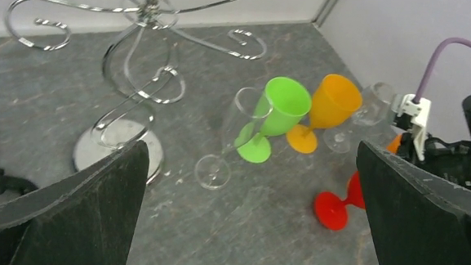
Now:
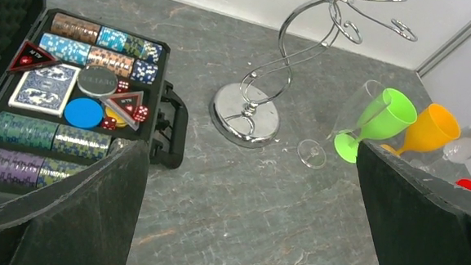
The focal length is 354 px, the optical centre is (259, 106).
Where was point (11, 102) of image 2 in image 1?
out of view
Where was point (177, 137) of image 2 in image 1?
hidden
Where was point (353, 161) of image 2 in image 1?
[261, 160]
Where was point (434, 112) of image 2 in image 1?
[330, 85]
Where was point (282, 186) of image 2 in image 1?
[184, 229]
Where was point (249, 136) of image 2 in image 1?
hidden
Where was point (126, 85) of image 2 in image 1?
out of view
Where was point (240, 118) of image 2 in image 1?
hidden
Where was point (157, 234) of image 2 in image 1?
out of view
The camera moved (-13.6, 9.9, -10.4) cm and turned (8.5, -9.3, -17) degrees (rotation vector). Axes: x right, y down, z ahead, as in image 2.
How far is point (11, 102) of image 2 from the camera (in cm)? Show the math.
In image 1: out of view, so can't triangulate
Depth by eye ~ 46.0 cm
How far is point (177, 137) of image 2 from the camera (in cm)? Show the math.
In image 1: hidden, so can't triangulate
Depth by eye ~ 58.7 cm
